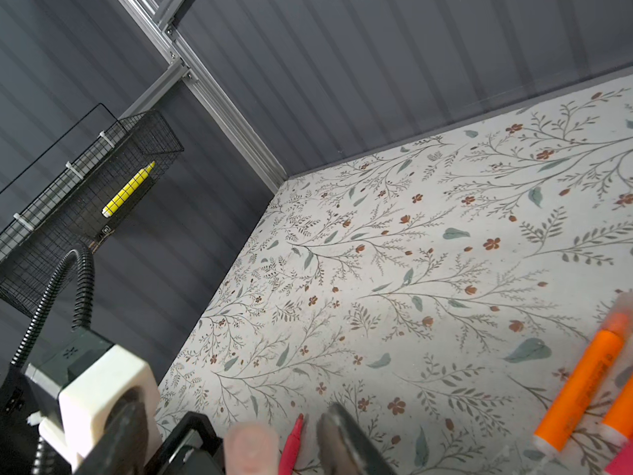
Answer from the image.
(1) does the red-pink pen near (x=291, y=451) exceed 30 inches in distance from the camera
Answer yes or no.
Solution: no
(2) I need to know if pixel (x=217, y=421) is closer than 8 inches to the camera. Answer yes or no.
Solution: no
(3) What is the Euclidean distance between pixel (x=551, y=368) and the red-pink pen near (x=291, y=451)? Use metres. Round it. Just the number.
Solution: 0.25
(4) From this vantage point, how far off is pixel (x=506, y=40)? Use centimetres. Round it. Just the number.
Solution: 54
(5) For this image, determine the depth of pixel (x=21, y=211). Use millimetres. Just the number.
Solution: 477
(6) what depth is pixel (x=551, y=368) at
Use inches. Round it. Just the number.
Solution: 13
